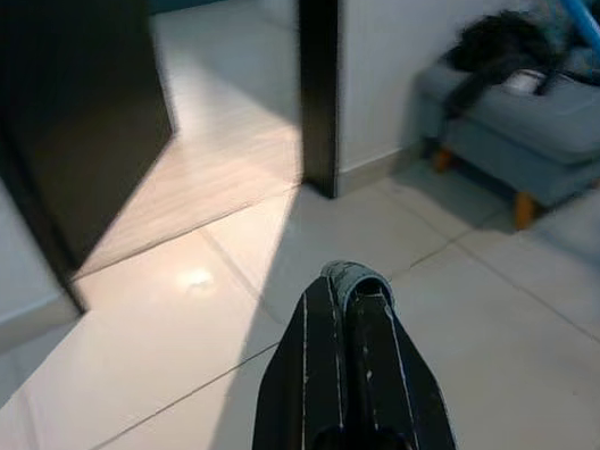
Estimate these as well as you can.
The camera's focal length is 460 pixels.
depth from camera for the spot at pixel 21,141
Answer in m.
0.821
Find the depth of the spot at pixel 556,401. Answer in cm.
85.3
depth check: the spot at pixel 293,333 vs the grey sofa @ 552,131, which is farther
grey sofa @ 552,131
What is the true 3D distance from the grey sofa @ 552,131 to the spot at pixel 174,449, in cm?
95.9
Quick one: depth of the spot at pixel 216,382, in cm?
88.8
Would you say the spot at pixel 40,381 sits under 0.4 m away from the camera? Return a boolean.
false
